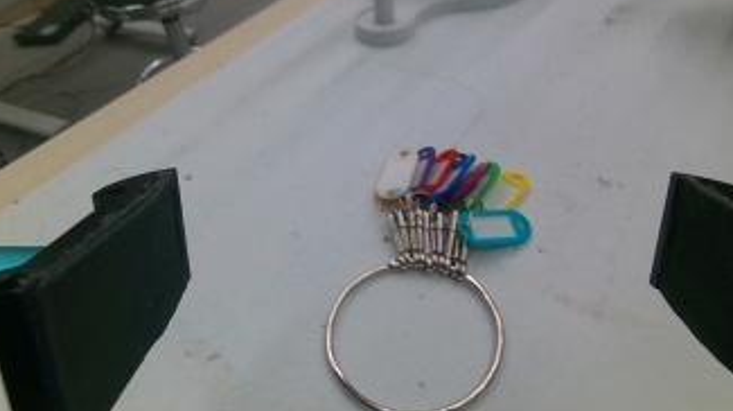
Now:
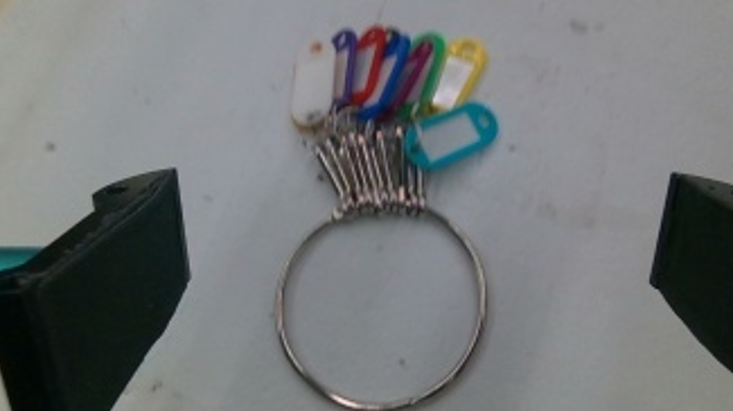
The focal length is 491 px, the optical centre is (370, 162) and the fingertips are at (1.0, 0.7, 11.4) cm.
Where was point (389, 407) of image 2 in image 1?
out of view
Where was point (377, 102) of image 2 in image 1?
[444, 191]
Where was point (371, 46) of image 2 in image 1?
[444, 160]
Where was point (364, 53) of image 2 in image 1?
[439, 164]
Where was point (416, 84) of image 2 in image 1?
[473, 190]
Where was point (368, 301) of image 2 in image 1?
[404, 332]
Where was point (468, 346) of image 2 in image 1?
[480, 384]
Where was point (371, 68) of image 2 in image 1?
[442, 173]
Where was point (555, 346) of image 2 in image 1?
[555, 402]
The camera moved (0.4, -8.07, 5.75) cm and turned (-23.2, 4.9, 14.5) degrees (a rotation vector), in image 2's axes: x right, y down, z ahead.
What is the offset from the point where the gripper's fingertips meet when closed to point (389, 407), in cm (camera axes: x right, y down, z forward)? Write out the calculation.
In image 1: out of view, so can't triangulate
Depth ≈ 19.0 cm
Right of the camera = (x - centre x) · depth / focal length = (389 - 370) · 19.0 / 491 = 0.7 cm
Down from the camera = (y - centre y) · depth / focal length = (407 - 162) · 19.0 / 491 = 9.5 cm
From the fingertips = (right, down, depth) - fingertips = (0.7, 9.5, 19.0) - (1.0, 0.7, 11.4) = (-0.3, 8.8, 7.6) cm
Would closing now pinch that exact spot? no
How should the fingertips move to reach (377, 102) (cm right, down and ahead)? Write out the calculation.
In image 1: (444, 191)
Lens distortion: small
With the camera's turn undone = (444, 191) rotated by (23.2, -4.9, -14.5) degrees = (384, -28)
Shift in y = -28 - 102 = -130 px
Pixels from centre = -28 - 162 = -190 px
Depth = (focal length · move down - pixels from centre · move ahead) / shift = (491 · (-8.07) - (-190) · 5.75) / (-130) = (-3962.37 - (-1092.5)) / (-130) = -2869.87 / (-130) = 22.1 cm
Right of the camera = (x - centre x) · depth / focal length = (377 - 370) · 22.1 / 491 = 0.3 cm
Down from the camera = (y - centre y) · depth / focal length = (102 - 162) · 22.1 / 491 = -2.7 cm
From the fingertips = (right, down, depth) - fingertips = (0.3, -2.7, 22.1) - (1.0, 0.7, 11.4) = (-0.7, -3.4, 10.7) cm
Would closing now pinch that exact spot? no
